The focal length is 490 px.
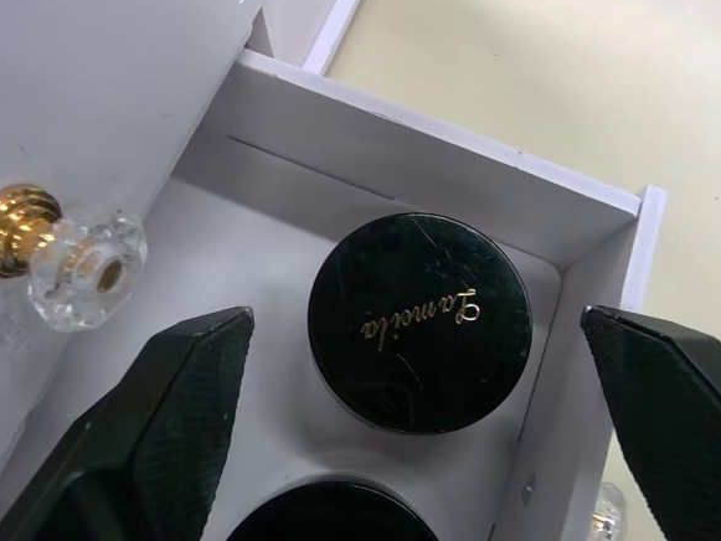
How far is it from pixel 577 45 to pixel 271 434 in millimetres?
177

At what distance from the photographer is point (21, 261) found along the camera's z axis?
0.231 ft

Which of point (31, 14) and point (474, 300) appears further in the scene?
point (474, 300)

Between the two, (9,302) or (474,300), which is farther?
(474,300)

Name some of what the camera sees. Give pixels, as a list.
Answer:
- small knob (603, 535)

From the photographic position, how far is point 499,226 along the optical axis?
0.422ft

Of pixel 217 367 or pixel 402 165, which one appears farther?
pixel 402 165

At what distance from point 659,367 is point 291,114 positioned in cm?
9.5

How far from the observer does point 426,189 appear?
4.96 inches

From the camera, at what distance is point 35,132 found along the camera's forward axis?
0.238 ft

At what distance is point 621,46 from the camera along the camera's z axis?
0.18m

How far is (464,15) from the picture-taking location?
19.3 cm

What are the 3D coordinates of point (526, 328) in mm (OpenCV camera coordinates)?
(34, 12, 101)

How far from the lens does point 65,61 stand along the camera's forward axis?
73 mm

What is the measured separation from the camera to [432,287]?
10.2cm

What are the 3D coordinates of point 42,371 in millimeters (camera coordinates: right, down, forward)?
(-53, 17, 83)

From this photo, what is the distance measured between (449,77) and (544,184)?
0.304 feet

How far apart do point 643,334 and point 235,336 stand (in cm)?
6.9
